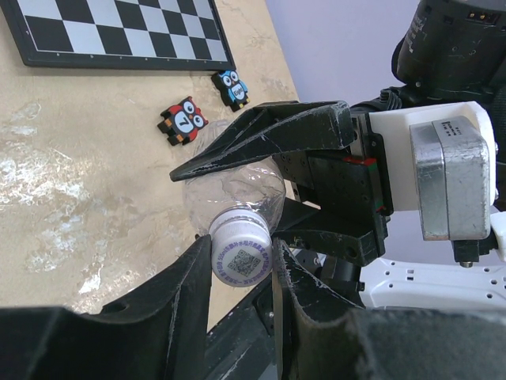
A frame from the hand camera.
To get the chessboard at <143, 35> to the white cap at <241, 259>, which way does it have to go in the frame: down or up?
down
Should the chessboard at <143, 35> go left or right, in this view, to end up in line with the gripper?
right
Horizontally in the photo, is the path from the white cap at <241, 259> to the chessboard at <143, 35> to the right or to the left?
left
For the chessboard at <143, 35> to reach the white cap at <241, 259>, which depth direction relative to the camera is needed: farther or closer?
closer
